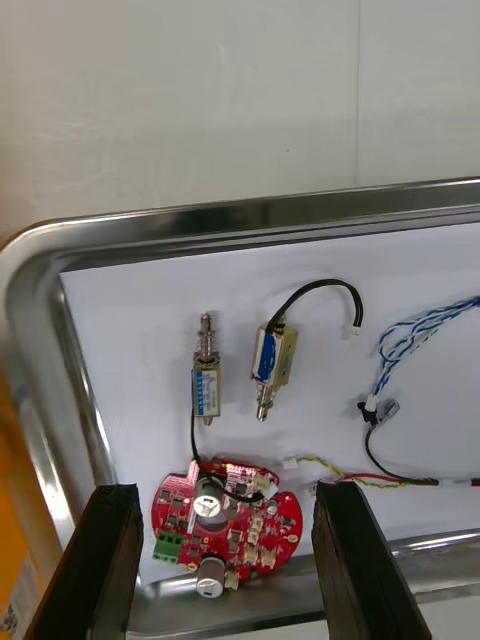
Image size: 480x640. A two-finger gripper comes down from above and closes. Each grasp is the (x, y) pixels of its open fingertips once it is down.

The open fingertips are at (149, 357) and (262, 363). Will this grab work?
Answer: No

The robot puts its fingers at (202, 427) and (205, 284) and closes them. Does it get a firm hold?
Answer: Yes

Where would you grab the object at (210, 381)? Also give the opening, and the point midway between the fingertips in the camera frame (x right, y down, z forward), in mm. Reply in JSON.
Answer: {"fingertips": [[171, 361], [240, 359]], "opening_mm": 35, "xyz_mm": [-12, 26, 201]}

